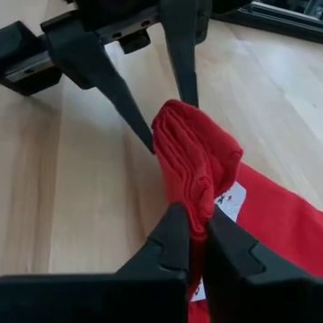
How far the fingers are from the small white tag at pixel x=233, y=202 in mm?
79

